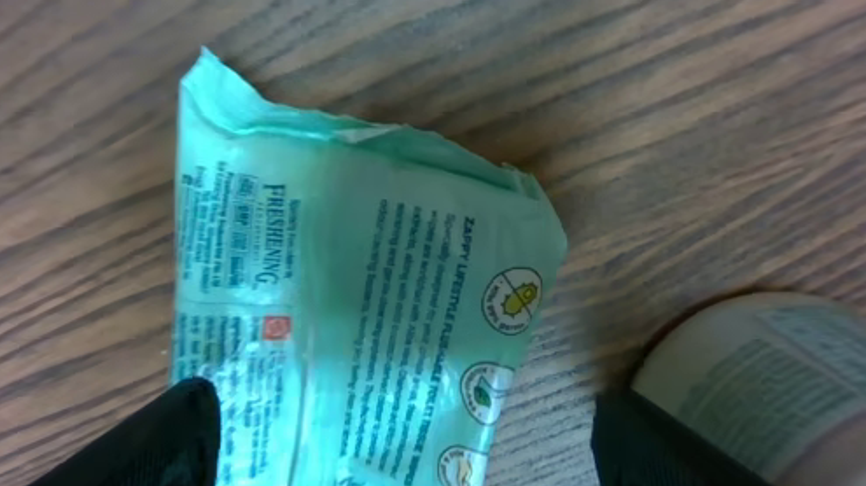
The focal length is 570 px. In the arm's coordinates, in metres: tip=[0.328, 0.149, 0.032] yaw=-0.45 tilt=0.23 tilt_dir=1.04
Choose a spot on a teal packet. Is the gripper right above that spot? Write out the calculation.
Teal packet: at (371, 247)
Spot straight below the gripper: (409, 374)
Error right in the image ~ -0.006 m
Error up in the image ~ 0.025 m
Image right, in the arm's axes = (cos(yaw), sin(yaw)) = (cos(-0.45), sin(-0.45)) = (0.900, -0.435)
Image up, in the arm's axes = (-sin(yaw), cos(yaw)) = (0.435, 0.900)
Move = error right * image right + error up * image up = -0.006 * (0.900, -0.435) + 0.025 * (0.435, 0.900) = (0.005, 0.025) m
New position = tip + move = (0.328, 0.149) + (0.005, 0.025) = (0.333, 0.174) m
Distance to move = sqrt(0.005**2 + 0.025**2) = 0.025 m
Lined up (within 0.02 m)? 0.025 >= 0.02, so no
